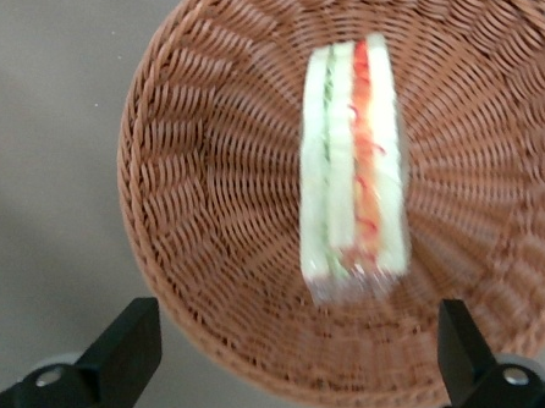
can u tell if the basket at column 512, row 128 is left or right of gripper -> right
how far do the fingers have to go forward to get to the basket -> about 150mm
Need the vertical delta between the gripper's pointing axis and the basket in end-effector coordinates. -> up 44mm
